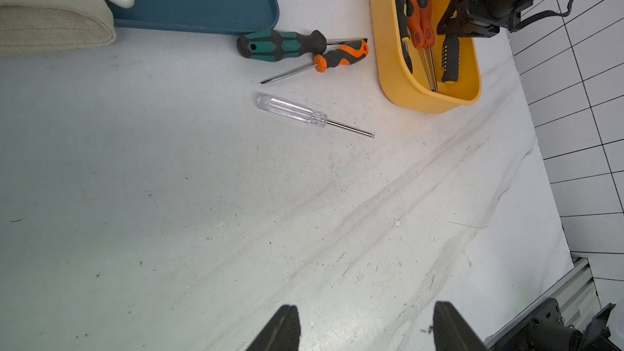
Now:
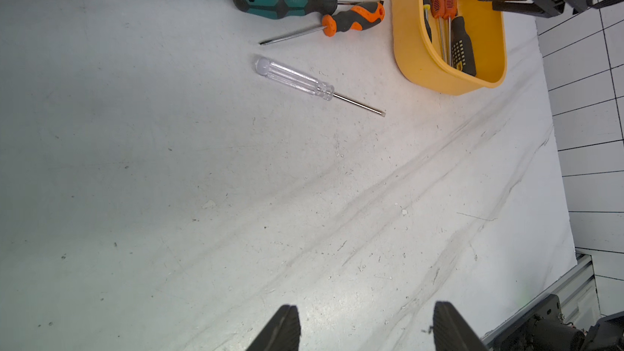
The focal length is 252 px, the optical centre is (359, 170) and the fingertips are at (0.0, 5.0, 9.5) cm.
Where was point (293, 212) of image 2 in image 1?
[295, 227]
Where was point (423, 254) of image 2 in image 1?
[418, 262]
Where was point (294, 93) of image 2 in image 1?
[292, 123]
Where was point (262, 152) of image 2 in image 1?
[266, 176]
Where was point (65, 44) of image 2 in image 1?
[102, 95]
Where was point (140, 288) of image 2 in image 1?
[162, 301]
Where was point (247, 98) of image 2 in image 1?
[251, 130]
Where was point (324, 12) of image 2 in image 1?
[315, 52]
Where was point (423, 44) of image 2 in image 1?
[403, 72]
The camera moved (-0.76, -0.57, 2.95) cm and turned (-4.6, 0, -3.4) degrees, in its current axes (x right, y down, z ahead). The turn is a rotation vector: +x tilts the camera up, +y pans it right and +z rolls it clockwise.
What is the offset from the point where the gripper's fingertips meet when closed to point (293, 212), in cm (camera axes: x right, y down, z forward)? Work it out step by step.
In image 1: (295, 227)
Lens distortion: small
Without the rotation = (295, 227) rotated by (4.6, 0, 3.4) degrees = (293, 202)
Shift in y = 202 - 212 = -10 px
Pixels from centre = 202 - 170 = 32 px
Depth = (focal length * move down - pixels from centre * move ahead) / shift = (252 * (-0.57) - 32 * 2.95) / (-10) = (-143.64 - 94.4) / (-10) = -238.04 / (-10) = 23.8 cm
Right of the camera ≈ -6.2 cm
Down from the camera ≈ 3.7 cm
From the fingertips = (right, down, depth) - fingertips = (-6.2, 3.7, 23.8) - (0.0, 5.0, 9.5) = (-6.2, -1.3, 14.3) cm
Between the fingers? no
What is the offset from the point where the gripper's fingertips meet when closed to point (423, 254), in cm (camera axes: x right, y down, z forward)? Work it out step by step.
In image 1: (418, 262)
Lens distortion: small
Without the rotation = (418, 262) rotated by (4.6, 0, 3.4) degrees = (412, 243)
Shift in x = 412 - 423 = -11 px
Pixels from centre = 412 - 359 = 53 px
Depth = (focal length * move right - pixels from centre * move ahead) / shift = (252 * (-0.76) - 53 * 2.95) / (-11) = (-191.52 - 156.35) / (-11) = -347.87 / (-11) = 31.6 cm
Right of the camera ≈ 8.1 cm
Down from the camera ≈ 9.9 cm
From the fingertips = (right, down, depth) - fingertips = (8.1, 9.9, 31.6) - (0.0, 5.0, 9.5) = (8.1, 4.9, 22.1) cm
Between the fingers? no
